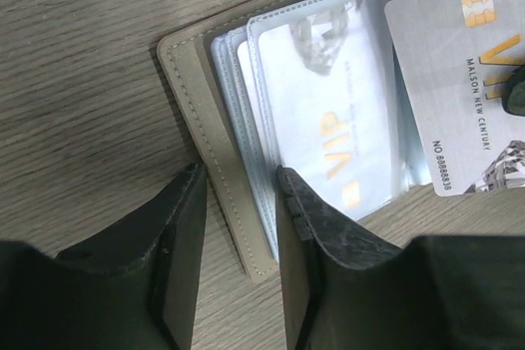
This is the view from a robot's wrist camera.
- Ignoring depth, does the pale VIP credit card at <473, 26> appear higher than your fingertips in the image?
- yes
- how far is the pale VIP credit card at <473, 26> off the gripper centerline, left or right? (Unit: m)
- 0.079 m to the right
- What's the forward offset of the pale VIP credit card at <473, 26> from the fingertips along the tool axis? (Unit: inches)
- 1.3 in
